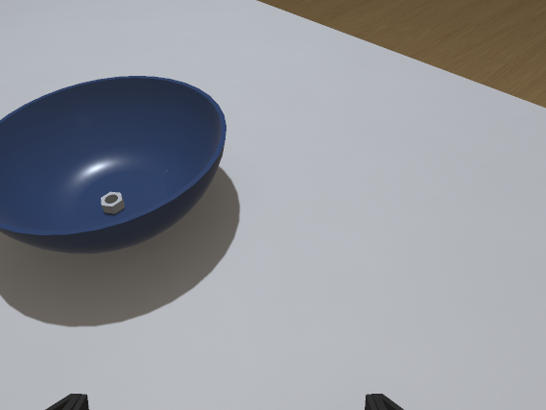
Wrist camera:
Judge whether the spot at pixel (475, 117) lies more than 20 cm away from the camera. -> yes
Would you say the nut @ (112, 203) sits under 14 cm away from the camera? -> no
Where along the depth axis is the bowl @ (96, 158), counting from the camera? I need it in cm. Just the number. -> 30.9
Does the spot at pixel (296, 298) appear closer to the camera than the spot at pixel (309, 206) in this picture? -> yes
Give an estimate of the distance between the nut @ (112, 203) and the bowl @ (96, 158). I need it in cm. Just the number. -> 5.4
